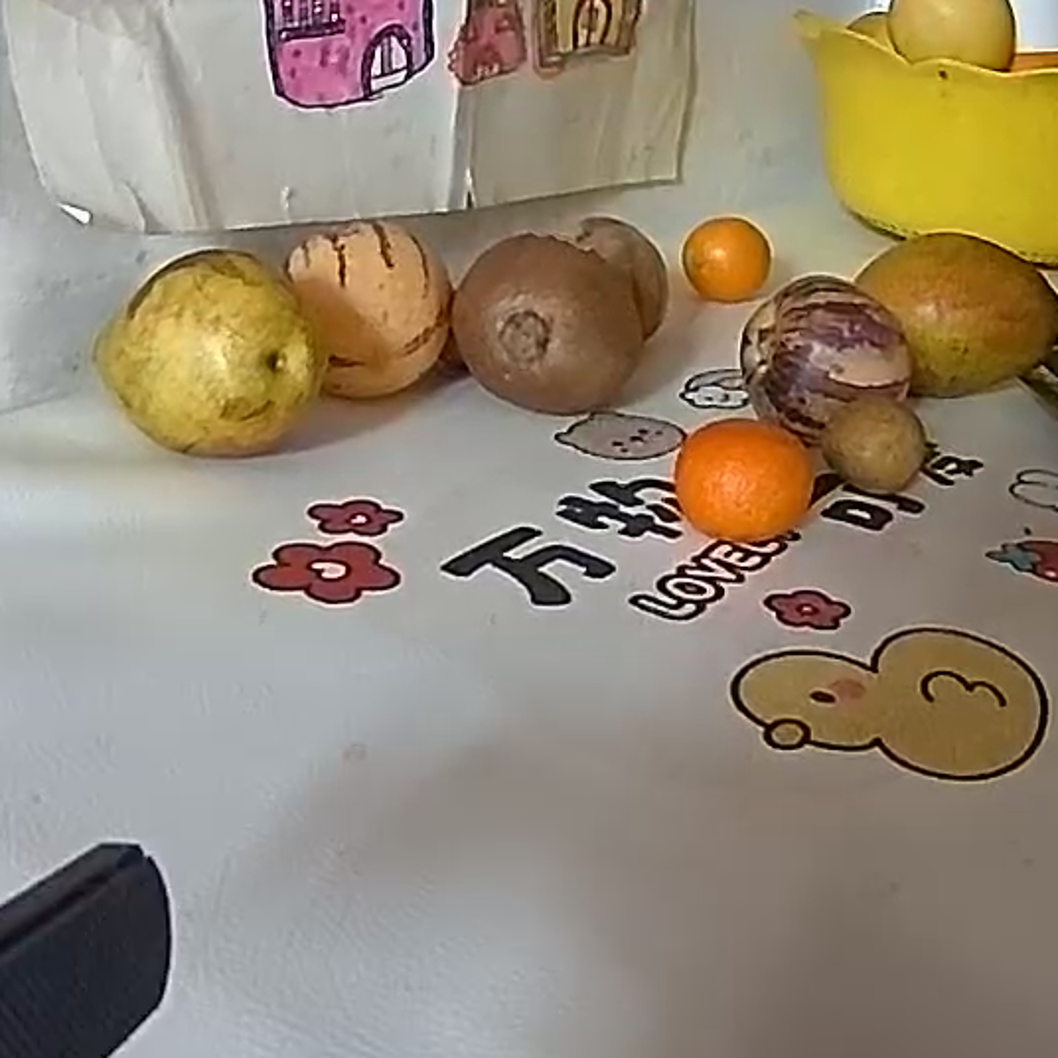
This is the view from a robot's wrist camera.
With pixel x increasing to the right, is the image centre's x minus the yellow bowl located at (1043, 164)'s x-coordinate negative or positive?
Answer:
negative
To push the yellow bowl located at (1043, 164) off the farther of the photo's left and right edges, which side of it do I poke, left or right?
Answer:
right
